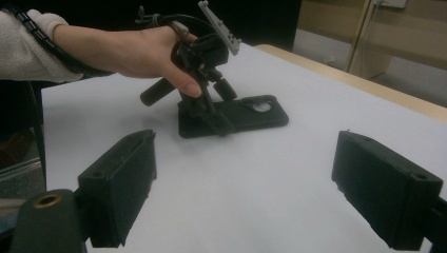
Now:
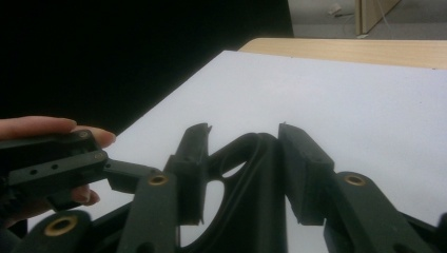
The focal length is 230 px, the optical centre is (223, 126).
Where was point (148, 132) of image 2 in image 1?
hidden
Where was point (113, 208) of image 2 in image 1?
[126, 109]
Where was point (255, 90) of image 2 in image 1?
[258, 72]
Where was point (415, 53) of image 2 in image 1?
[370, 88]
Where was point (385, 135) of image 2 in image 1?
[334, 117]
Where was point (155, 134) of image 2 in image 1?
hidden
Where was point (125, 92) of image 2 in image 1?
hidden
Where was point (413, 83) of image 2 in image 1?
[361, 99]
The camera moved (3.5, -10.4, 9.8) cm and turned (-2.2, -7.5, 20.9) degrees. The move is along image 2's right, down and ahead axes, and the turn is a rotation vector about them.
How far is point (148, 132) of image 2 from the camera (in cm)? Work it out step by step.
Match in image 1: hidden, so can't triangulate
Depth ≈ 41.9 cm
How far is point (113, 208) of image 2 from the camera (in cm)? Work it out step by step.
Match in image 1: (126, 109)
Lens distortion: small
With the camera's turn undone = (126, 109) rotated by (2.2, 7.5, -20.9) degrees = (158, 130)
Parallax in y = 130 - 208 = -78 px
Pixels from centre = 130 - 126 = 4 px
Depth = (focal length × move down - pixels from centre × move ahead) / parallax = (230 × (-10.4) - 4 × 9.8) / (-78) = (-2392 - 39.2) / (-78) = -2431.2 / (-78) = 31.2 cm
